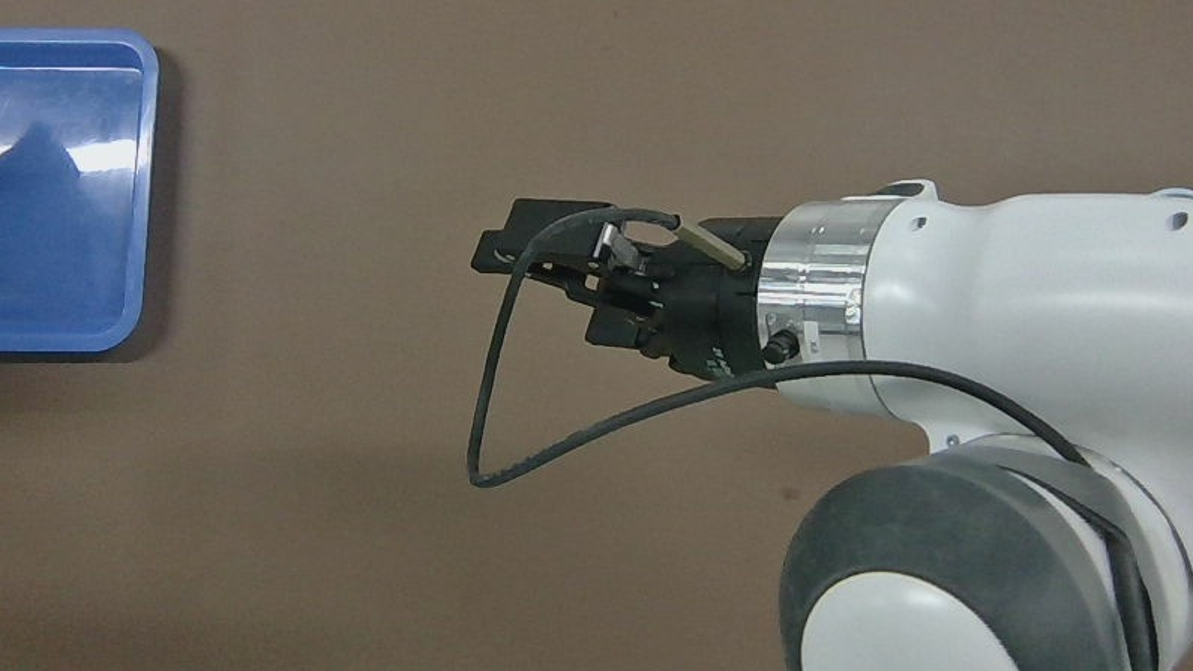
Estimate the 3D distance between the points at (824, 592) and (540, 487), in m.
0.582
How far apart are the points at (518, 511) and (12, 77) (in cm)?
57.2
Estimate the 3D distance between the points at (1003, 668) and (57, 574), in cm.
79.9
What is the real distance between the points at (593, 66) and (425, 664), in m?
0.512
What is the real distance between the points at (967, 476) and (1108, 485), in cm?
6.2
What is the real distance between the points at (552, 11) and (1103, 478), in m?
0.669
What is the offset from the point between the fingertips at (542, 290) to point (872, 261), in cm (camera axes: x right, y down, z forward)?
13.6, -2.5, -17.0
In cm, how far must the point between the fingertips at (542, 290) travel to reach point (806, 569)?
27.3
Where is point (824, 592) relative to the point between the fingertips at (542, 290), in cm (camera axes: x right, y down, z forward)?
9.9, 6.5, -26.0
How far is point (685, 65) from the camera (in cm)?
89.9
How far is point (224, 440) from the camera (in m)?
0.851
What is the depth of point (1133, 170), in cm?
89.1
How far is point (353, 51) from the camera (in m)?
0.896
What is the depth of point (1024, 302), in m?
0.340
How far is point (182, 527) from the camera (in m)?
0.833
